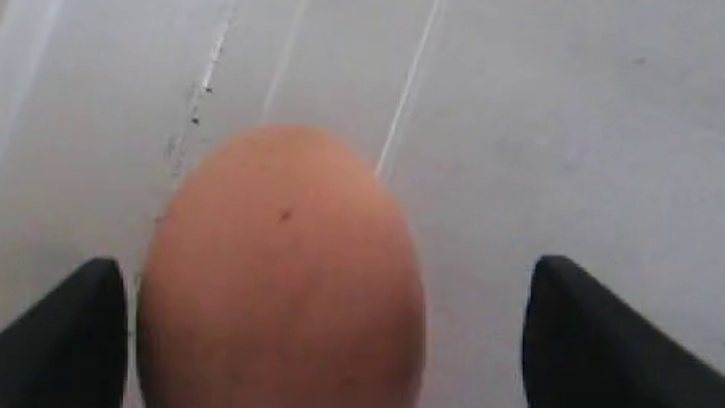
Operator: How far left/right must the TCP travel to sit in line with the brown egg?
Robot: Left by 5 millimetres
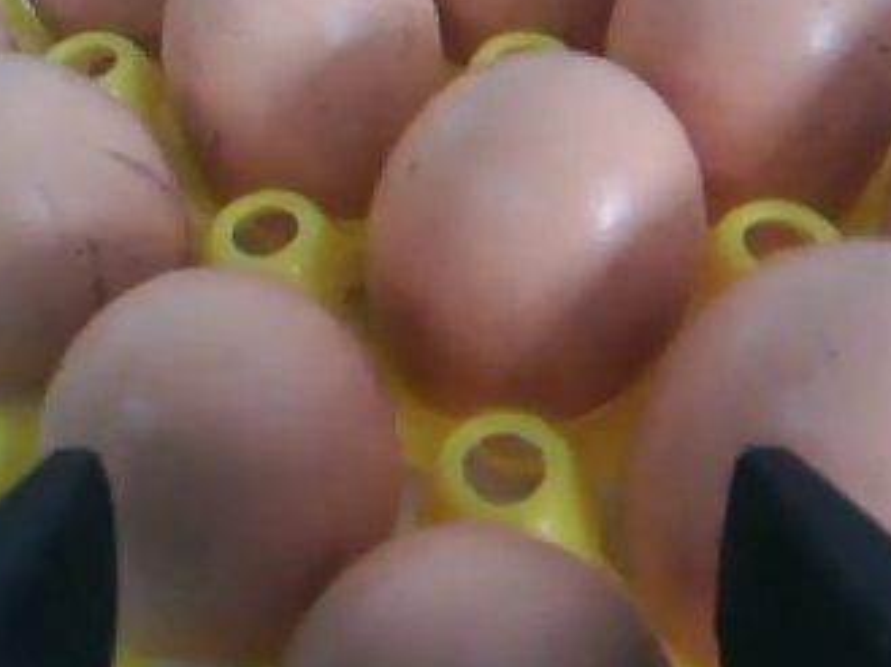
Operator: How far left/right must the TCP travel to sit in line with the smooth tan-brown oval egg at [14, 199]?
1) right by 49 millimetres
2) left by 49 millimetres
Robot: 2
